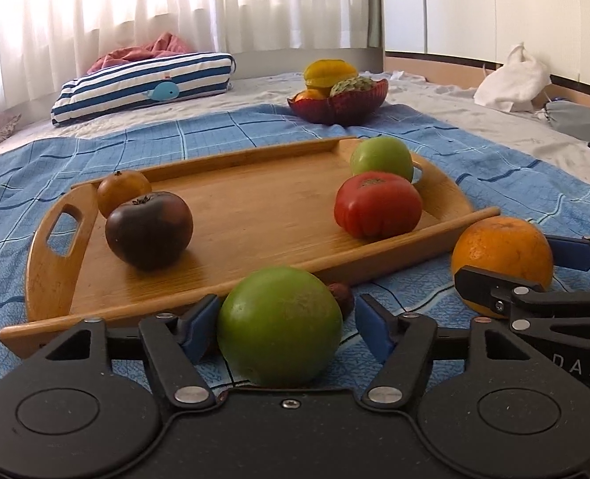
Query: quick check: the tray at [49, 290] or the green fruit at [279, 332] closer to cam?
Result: green fruit
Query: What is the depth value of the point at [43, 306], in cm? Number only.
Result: 16
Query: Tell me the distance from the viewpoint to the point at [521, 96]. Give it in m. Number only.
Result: 0.72
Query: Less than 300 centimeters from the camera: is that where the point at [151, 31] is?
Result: Yes.
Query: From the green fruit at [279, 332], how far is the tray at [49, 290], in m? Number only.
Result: 0.16
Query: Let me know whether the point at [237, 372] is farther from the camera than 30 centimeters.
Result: No.
